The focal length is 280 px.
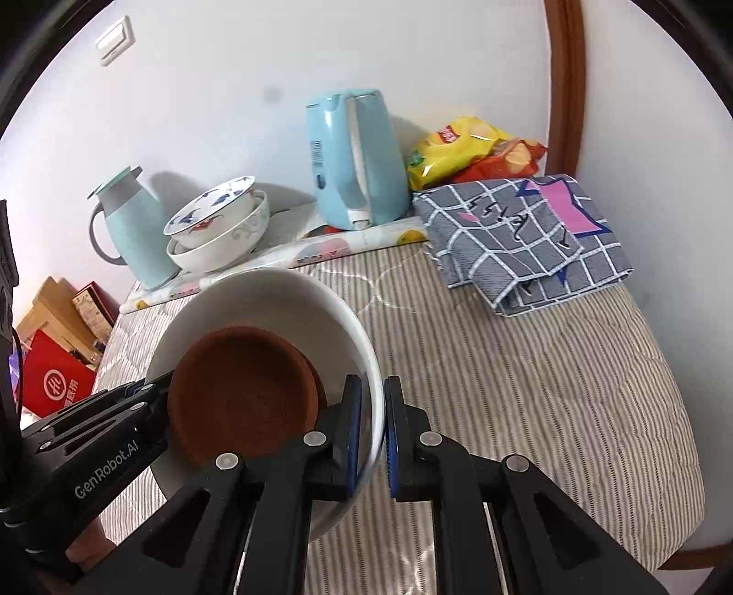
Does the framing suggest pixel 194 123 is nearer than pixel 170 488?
No

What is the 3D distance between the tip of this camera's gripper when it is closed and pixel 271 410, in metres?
0.05

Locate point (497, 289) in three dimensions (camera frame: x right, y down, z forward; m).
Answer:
(0.119, -0.022, 0.249)

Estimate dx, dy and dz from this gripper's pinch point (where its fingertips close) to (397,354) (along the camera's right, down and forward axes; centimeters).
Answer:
(2.5, 0.6, 15.2)

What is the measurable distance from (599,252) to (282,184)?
1.772 feet

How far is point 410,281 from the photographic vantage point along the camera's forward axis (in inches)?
13.37

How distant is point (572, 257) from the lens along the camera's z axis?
10.91 inches

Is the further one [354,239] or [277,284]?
[354,239]

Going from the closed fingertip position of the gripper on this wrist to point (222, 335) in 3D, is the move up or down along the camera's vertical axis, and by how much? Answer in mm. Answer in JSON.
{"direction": "up", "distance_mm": 26}

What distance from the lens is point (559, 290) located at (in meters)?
0.29

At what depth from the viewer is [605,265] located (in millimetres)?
266

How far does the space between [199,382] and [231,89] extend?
1.614ft

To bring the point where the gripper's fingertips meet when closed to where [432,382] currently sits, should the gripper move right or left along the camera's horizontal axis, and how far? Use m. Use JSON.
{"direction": "right", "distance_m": 0.056}

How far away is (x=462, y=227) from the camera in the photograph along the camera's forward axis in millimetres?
287

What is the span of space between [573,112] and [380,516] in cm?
70.0

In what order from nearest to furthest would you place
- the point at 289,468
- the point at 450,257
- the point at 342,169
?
the point at 289,468 < the point at 342,169 < the point at 450,257

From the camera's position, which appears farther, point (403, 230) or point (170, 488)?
point (403, 230)

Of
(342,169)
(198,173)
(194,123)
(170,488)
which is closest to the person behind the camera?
(170,488)

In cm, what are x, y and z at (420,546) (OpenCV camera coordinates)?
(3.9, 18.8, 16.5)

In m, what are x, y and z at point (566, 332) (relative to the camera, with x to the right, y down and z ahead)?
(0.214, 0.023, 0.258)

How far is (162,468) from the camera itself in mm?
88

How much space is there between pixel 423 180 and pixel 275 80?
0.31 m

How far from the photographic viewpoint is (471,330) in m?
0.28

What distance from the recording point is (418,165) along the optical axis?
1.287ft

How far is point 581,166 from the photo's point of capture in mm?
410

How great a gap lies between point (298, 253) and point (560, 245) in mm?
348

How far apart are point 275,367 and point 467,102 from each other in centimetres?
53.5
